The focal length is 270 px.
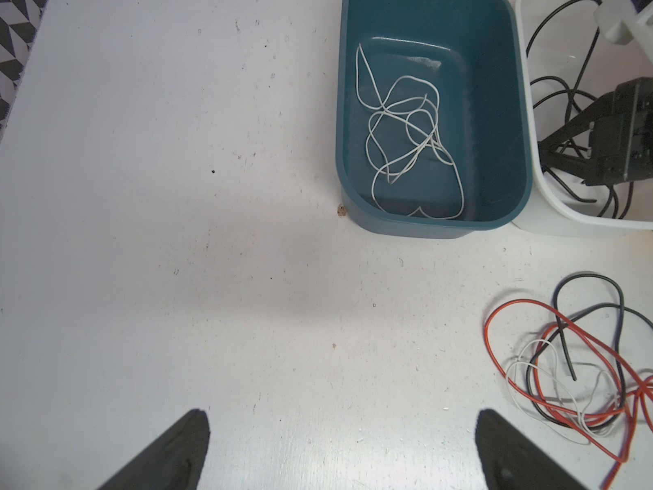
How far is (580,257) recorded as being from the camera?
0.971ft

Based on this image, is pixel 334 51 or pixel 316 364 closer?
pixel 316 364

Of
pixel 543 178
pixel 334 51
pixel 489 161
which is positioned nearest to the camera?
pixel 543 178

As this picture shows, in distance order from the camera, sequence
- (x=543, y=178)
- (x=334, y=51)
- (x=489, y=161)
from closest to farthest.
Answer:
(x=543, y=178), (x=489, y=161), (x=334, y=51)

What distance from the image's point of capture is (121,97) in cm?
30.0

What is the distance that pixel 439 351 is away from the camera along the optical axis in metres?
0.253

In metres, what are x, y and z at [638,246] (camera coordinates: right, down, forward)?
(0.362, 0.000, 0.309)

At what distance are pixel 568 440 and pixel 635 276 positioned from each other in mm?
194

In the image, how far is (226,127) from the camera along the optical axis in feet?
0.986

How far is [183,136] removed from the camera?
11.53 inches

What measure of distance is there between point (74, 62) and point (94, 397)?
1.032 feet

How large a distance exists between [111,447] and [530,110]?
0.432m

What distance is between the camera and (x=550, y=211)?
24.2 centimetres

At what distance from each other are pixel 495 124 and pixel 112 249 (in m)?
0.381

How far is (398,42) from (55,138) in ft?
1.226

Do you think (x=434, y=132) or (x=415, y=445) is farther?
(x=434, y=132)

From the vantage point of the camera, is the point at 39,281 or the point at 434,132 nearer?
the point at 39,281

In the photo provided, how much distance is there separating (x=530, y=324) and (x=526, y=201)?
4.95 inches

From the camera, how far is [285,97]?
318 mm

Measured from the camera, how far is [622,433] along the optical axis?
24.5cm

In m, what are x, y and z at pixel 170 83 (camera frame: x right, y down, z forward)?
(-0.166, -0.159, 0.310)

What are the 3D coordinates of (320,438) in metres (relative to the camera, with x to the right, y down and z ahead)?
(-0.005, 0.155, 0.223)

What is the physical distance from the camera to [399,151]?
304 mm
